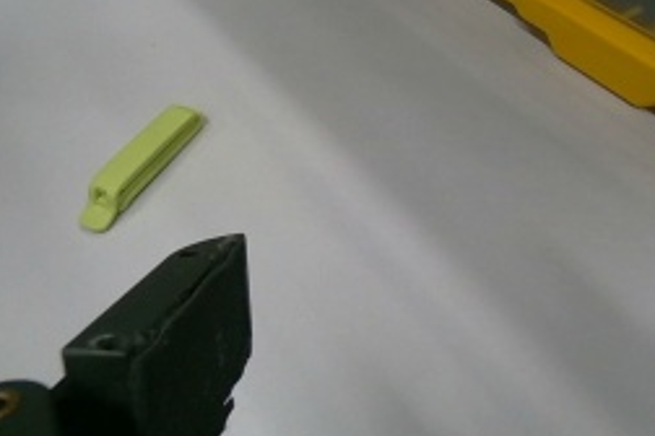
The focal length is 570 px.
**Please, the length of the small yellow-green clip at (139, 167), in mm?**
63 mm

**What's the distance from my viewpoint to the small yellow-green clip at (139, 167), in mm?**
223 mm

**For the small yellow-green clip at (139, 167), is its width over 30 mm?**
No

